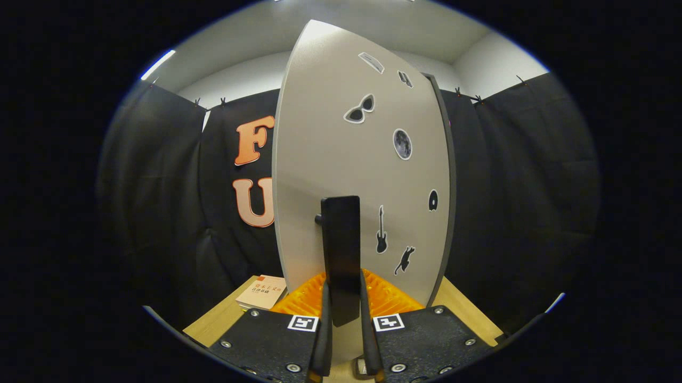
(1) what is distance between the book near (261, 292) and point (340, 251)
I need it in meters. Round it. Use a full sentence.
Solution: The actual distance between the book near (261, 292) and point (340, 251) is close to 0.63 m.
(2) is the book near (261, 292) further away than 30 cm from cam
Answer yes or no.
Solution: yes
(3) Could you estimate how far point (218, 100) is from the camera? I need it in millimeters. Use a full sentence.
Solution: The z-distance from the camera to point (218, 100) is 875 mm.
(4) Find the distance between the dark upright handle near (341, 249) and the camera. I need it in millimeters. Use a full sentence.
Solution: The camera sees the dark upright handle near (341, 249) at a depth of 136 mm.
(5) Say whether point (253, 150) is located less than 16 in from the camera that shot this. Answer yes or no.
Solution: no
